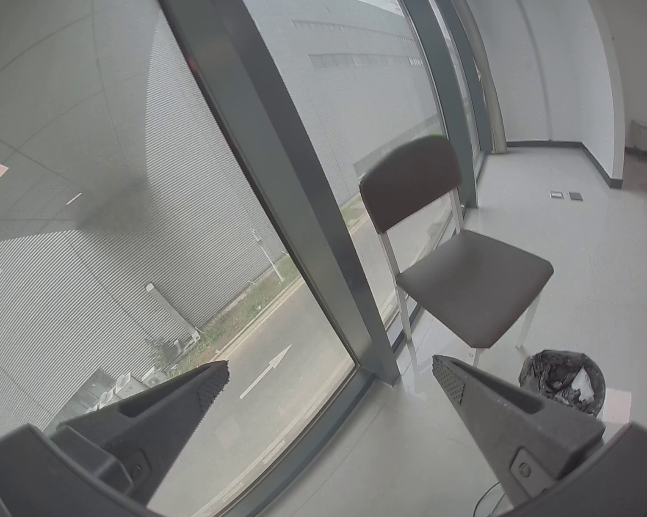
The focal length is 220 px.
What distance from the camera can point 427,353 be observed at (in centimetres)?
86.7

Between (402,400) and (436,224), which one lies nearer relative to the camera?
(402,400)

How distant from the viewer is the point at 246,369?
539 mm

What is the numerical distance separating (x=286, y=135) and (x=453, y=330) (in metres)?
0.563

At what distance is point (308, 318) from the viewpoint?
26.37 inches

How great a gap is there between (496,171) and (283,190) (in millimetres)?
2457

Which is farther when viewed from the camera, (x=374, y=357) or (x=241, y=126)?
(x=374, y=357)

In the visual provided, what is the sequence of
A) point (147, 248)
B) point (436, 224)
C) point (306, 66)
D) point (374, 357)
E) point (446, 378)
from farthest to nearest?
point (436, 224) → point (374, 357) → point (306, 66) → point (147, 248) → point (446, 378)

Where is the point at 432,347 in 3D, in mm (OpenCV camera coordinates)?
(483, 396, 879)

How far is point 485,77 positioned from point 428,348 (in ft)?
9.549

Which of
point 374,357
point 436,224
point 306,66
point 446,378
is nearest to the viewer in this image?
point 446,378

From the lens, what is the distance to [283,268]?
57.5 cm

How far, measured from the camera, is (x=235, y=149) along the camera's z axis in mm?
427

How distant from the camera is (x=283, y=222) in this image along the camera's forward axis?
0.511 m

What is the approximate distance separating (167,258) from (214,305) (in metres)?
0.148

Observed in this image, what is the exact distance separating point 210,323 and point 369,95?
931 millimetres

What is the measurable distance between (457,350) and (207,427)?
0.956 metres

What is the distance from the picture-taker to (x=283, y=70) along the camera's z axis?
47.5 centimetres

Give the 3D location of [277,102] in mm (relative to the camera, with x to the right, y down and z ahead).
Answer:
(-76, -261, 314)

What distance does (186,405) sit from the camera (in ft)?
0.201

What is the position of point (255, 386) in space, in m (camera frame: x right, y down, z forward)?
(-0.196, 0.367, 0.563)

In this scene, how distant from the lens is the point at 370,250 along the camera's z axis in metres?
0.844

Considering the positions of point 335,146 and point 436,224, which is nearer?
point 335,146
